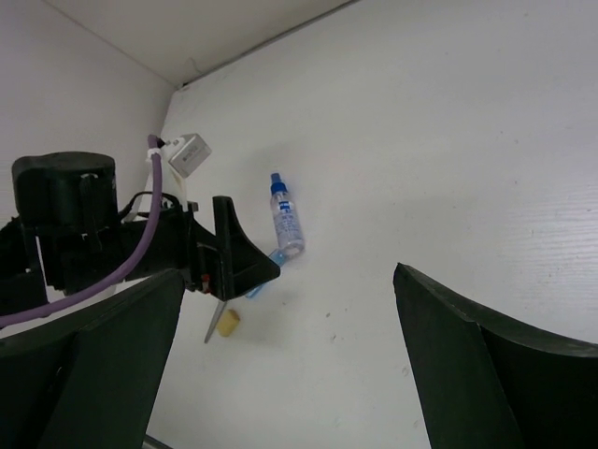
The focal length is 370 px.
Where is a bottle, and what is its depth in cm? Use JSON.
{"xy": [291, 243], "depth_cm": 46.9}
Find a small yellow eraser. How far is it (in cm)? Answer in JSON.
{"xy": [229, 320], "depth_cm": 51.0}
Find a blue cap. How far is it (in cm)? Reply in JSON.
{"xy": [278, 186], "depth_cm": 52.0}
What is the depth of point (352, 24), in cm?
57.0
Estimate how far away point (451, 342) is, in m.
0.094
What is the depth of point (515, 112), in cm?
37.2
